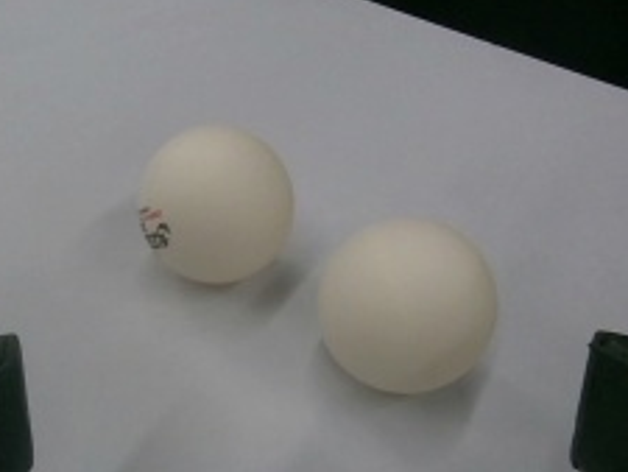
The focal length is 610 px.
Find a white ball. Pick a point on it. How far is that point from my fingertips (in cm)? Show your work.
Where the fingertips would meet: pixel (292, 361), depth: about 11.4 cm
White ball: pixel (406, 297), depth: about 12.3 cm
Ahead = object depth - fingertip depth = 12.3 - 11.4 = 0.9 cm
Right of the fingertips: about 2.4 cm
Down from the fingertips: about -1.2 cm
Distance = sqrt(ahead^2 + right^2 + down^2) = sqrt(0.9^2 + 2.4^2 + (-1.2)^2) = 2.8 cm
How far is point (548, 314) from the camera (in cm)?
17.2
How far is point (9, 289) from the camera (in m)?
0.16
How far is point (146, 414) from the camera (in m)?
0.14
